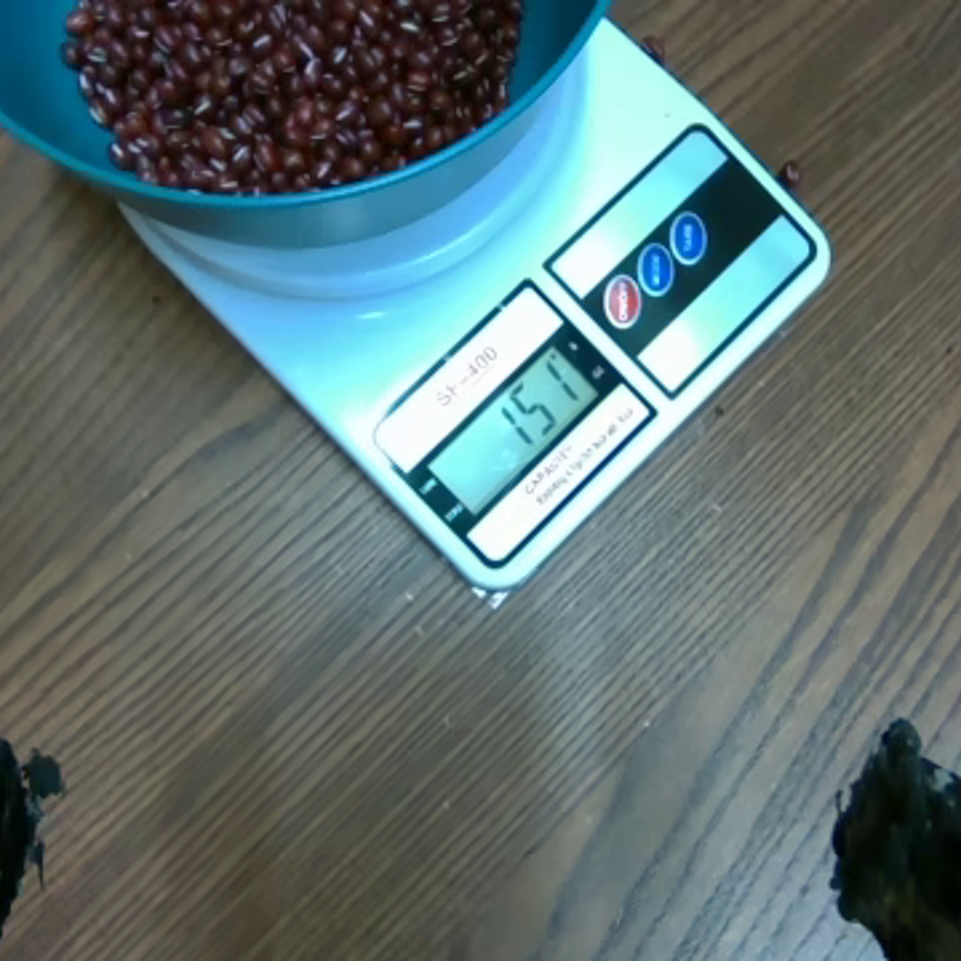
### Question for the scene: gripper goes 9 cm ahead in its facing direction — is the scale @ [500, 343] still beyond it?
yes

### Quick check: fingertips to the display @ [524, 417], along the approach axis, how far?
16.6 cm

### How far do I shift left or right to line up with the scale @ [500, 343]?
1.4 cm right

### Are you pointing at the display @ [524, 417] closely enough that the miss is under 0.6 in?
no

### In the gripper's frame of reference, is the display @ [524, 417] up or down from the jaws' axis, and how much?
2.2 cm down

